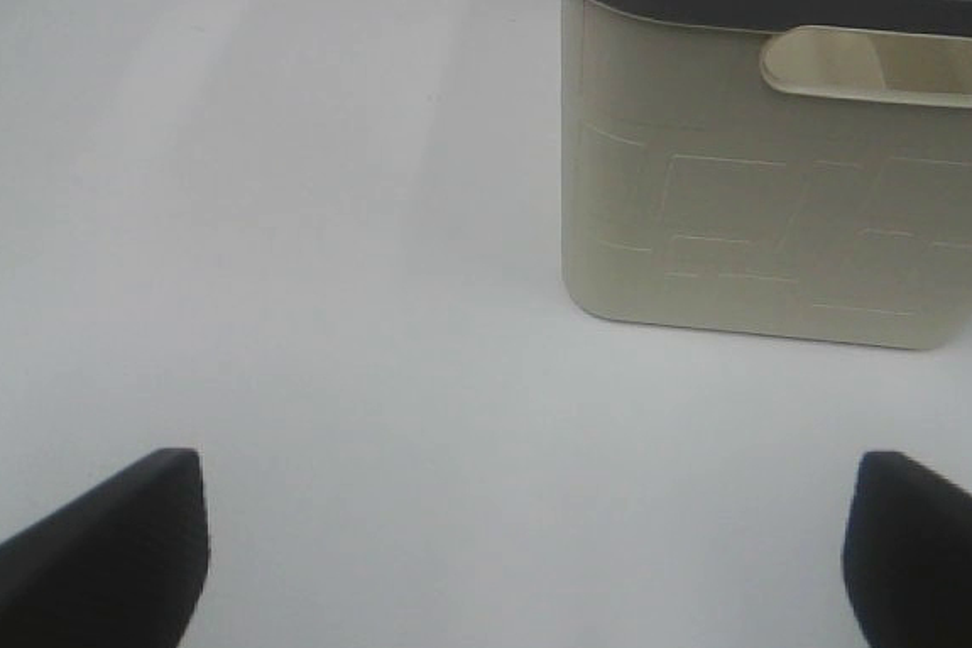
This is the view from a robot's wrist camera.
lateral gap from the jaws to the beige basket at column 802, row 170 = 11.5 centimetres to the right
